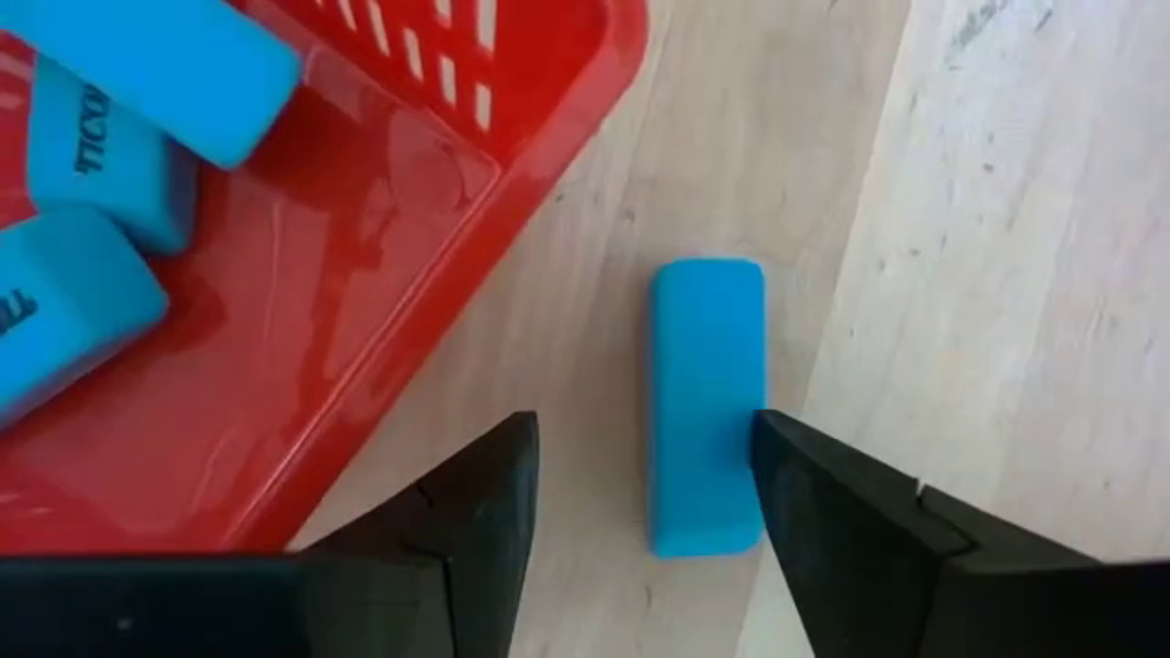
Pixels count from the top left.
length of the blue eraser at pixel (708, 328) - 0.053 m
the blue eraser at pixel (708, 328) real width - 0.020 m
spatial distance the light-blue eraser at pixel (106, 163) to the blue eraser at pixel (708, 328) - 0.102 m
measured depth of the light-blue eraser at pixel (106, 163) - 0.093 m
